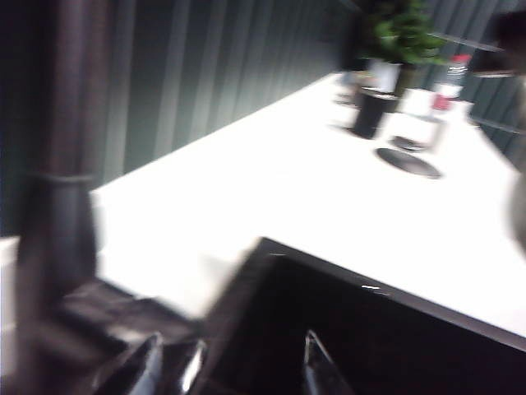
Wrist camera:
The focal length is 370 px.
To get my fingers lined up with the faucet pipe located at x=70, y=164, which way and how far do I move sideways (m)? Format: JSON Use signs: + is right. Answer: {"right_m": -0.068}
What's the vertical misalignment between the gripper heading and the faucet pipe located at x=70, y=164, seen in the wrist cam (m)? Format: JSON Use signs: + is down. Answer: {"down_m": -0.020}
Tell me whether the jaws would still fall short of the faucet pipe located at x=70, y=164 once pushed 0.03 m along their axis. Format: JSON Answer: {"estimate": true}
